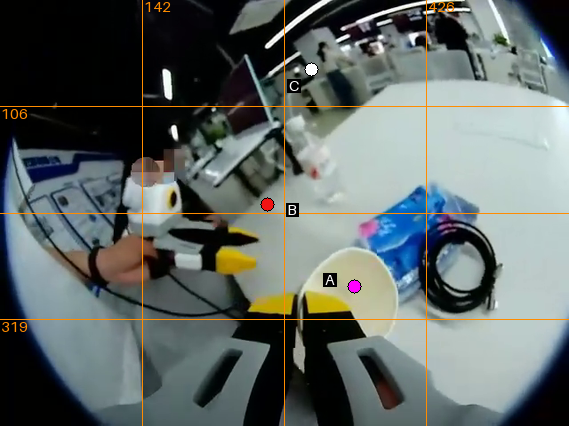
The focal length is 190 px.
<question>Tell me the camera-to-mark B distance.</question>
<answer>510 millimetres</answer>
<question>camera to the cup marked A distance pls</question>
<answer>127 millimetres</answer>
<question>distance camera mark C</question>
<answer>3418 millimetres</answer>
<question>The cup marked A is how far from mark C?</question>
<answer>4618 millimetres</answer>
